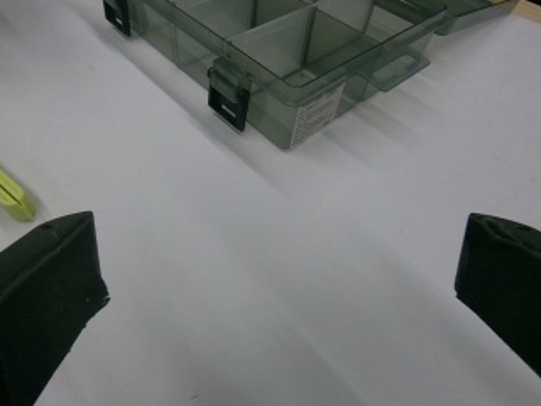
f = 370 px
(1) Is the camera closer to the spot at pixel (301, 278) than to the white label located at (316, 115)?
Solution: yes
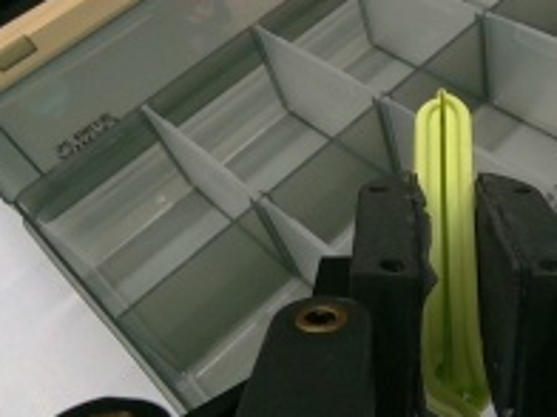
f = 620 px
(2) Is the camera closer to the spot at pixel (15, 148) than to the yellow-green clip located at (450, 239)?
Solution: no
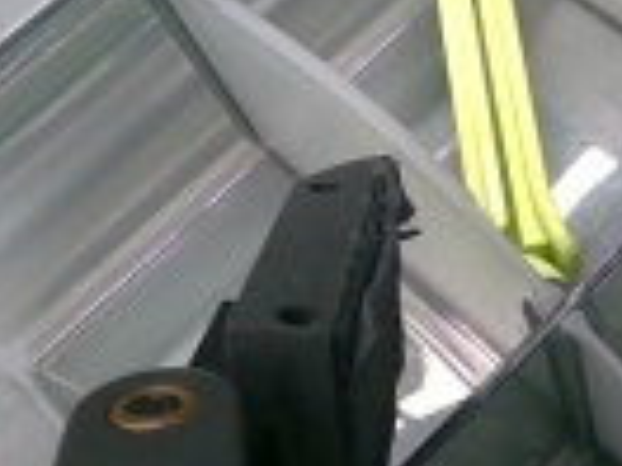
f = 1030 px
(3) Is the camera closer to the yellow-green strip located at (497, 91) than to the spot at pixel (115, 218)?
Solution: yes
